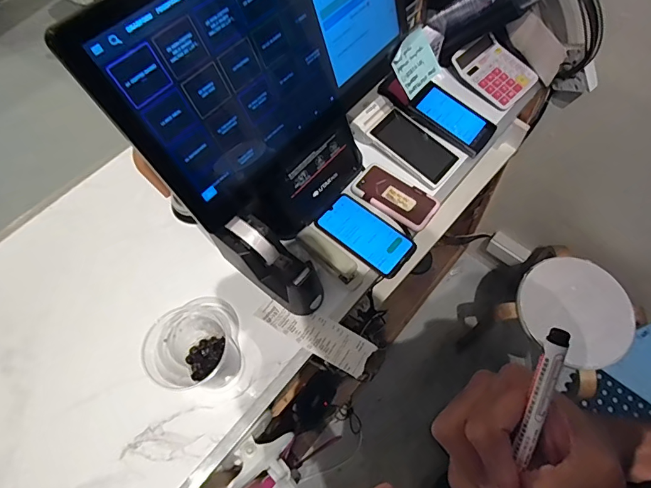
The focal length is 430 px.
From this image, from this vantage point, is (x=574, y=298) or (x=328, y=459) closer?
(x=574, y=298)

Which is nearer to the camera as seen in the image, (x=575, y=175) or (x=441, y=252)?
(x=575, y=175)

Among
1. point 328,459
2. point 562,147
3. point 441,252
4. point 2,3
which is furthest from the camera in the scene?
point 2,3

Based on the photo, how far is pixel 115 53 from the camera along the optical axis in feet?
1.140

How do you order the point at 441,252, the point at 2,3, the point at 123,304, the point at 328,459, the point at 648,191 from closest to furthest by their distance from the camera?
the point at 123,304 < the point at 648,191 < the point at 328,459 < the point at 441,252 < the point at 2,3

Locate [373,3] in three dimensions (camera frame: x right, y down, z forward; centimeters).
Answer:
(6.0, -29.0, 50.6)

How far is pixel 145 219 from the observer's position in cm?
72.7

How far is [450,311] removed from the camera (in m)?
1.438

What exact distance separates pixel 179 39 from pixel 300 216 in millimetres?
318

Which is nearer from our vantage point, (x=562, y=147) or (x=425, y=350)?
(x=562, y=147)

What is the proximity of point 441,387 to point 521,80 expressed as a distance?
3.032 feet

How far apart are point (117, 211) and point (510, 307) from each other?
86.1 cm

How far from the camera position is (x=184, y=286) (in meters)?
0.672

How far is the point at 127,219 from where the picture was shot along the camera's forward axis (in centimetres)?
72.9

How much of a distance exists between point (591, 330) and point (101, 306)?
0.994 m

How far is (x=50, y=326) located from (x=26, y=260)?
12.4 cm

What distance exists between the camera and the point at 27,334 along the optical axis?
0.654 metres

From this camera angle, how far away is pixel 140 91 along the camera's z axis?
0.373m

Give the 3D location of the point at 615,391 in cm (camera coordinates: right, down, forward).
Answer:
(89.3, 45.5, 123.1)

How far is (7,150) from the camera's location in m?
1.844

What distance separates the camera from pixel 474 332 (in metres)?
1.348

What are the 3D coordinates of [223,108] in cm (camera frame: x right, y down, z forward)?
(-9.8, -13.5, 43.7)

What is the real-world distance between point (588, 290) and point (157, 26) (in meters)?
1.032
